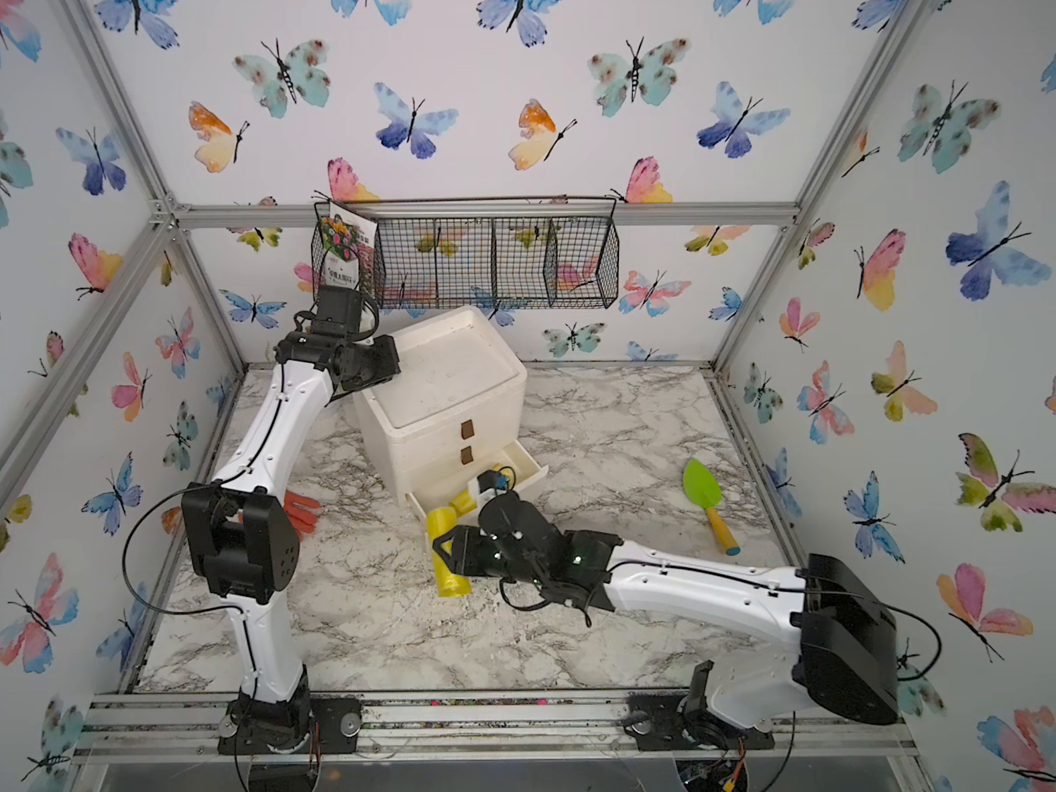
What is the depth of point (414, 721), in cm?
76.7
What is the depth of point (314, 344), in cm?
62.4
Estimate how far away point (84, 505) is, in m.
0.779
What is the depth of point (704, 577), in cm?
49.6
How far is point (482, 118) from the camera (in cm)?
84.9
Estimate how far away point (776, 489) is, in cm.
106.4
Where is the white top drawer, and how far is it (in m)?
(466, 426), 0.854 m
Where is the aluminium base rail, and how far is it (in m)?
(105, 729), 0.761 m
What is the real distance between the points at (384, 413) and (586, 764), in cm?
59.7
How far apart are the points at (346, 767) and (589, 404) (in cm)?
82.3
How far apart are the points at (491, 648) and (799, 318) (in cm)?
85.4
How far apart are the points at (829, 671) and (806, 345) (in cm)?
74.3
